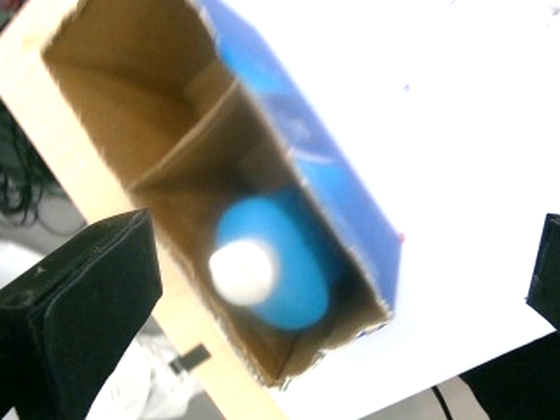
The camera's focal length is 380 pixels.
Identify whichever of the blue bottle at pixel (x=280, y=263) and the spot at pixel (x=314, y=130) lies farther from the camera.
The spot at pixel (x=314, y=130).
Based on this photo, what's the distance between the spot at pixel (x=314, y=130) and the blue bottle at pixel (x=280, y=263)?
0.141 m.
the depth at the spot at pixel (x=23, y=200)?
1.366 m.
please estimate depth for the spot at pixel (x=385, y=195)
0.350 m.
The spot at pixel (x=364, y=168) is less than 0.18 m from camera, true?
No.
